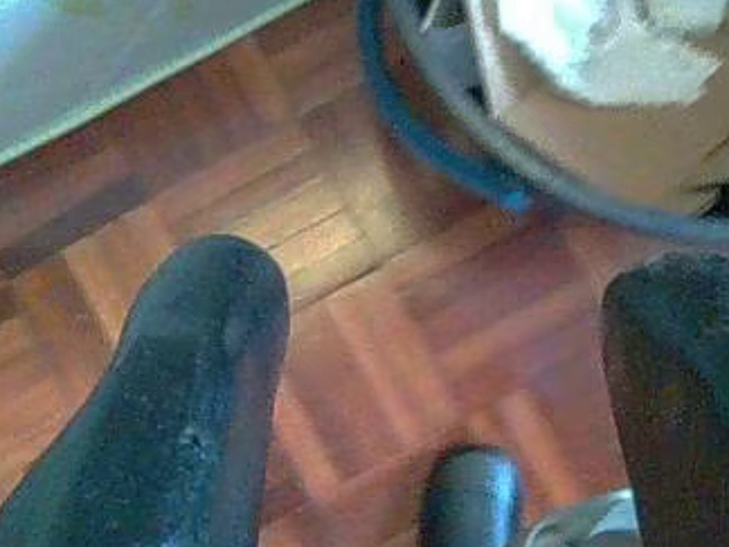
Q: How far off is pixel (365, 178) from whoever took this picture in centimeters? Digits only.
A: 65.5
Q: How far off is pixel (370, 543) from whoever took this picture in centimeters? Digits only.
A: 65.2
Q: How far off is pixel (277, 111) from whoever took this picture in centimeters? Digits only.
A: 65.7
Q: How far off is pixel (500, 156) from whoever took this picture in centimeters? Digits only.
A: 37.7
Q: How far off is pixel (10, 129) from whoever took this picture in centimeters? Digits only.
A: 61.5
